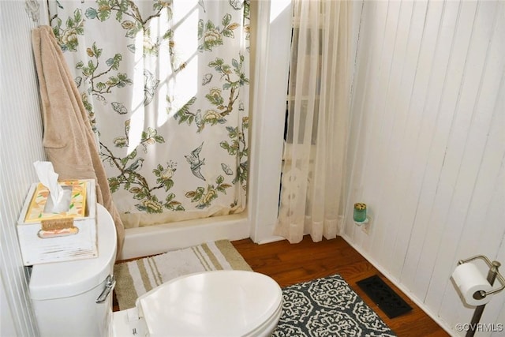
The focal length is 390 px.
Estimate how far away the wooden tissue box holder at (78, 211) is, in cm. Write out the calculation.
Endpoints: (62, 181), (62, 261)
Real span ≈ 22.9 cm
Span in pixels = 261 - 181 = 80 px
Depth = focal length · real span / span in pixels = 390 · 22.9 / 80 = 111.6 cm
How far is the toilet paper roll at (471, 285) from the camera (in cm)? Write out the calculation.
Endpoints: (457, 265), (485, 304)
Real span ≈ 18.3 cm
Span in pixels = √((485 - 457)² + (304 - 265)²) = 48 px
Depth = focal length · real span / span in pixels = 390 · 18.3 / 48 = 148.7 cm
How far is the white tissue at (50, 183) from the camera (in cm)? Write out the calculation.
Endpoints: (47, 161), (60, 213)
Real span ≈ 16.1 cm
Span in pixels = √((60 - 47)² + (213 - 161)²) = 54 px
Depth = focal length · real span / span in pixels = 390 · 16.1 / 54 = 116.3 cm
